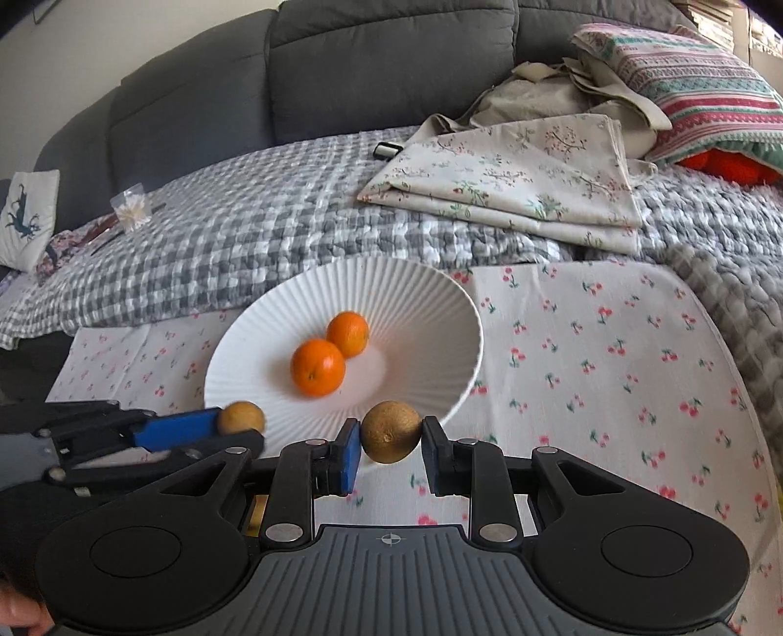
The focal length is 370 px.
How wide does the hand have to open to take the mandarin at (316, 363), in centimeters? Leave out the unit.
4.2
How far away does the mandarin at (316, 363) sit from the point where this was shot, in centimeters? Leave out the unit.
26.2
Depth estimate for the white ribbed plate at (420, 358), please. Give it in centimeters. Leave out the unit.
27.3
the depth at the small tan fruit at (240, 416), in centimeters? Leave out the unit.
17.7
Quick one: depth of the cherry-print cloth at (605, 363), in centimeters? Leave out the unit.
24.4
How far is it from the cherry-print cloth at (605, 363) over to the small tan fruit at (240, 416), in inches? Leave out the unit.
9.9
